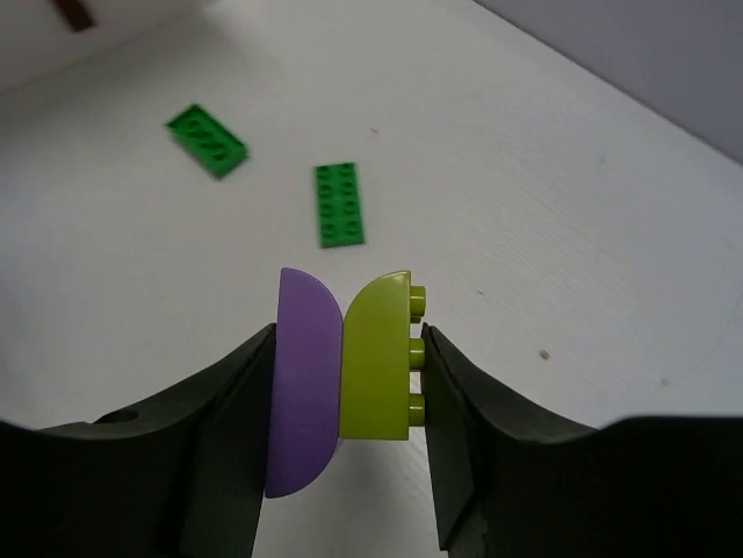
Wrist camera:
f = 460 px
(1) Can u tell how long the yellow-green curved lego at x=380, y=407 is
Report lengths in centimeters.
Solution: It's 4.4 cm long.
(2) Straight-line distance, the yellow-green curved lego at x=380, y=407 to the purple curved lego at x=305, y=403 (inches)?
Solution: About 0.8 in.
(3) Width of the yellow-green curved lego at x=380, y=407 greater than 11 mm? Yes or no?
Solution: Yes.
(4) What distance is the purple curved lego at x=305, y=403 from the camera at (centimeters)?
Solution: It's about 12.4 cm away.
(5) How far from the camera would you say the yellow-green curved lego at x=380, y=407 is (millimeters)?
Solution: Around 123 mm.
